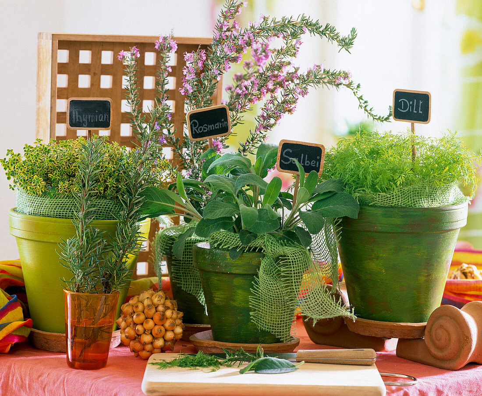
<question>What is the depth value of the dark green pot at [398, 260], in centimetres? Digits only.</question>
<answer>93.6</answer>
<question>Find the depth of the terracotta saucer at [217, 346]. I need it in centimetres. Digits only.</question>
<answer>93.7</answer>
<question>Report the depth value at the green painted terracotta pot at [50, 265]. I need it in centimetres. Digits only.</question>
<answer>95.1</answer>
<question>Now determine: the spot at [254, 223] or the spot at [198, 314], which is farther from the camera?</question>
<answer>spot at [198, 314]</answer>
<question>I need the actual distance from the terracotta saucer at [217, 346] to the dark green pot at [398, 260], not the on-screen one. I need it in centimetres. Digits only.</question>
<answer>25.3</answer>
<question>The spot at [419, 156] is how far from the camera, in centimetres? Digits only.</question>
<answer>95.6</answer>
